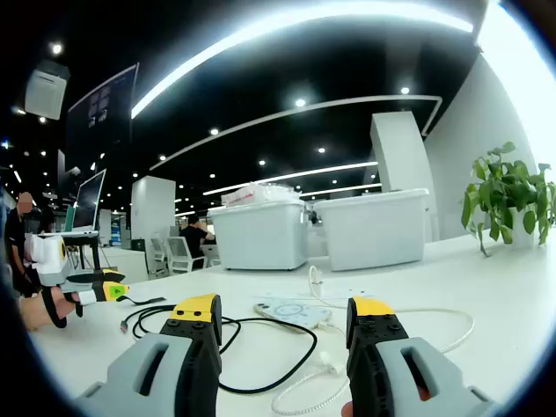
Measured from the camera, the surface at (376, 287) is 37.3 centimeters away.
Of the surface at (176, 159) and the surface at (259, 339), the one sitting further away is the surface at (176, 159).
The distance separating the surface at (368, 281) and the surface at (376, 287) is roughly 5.1 centimeters.
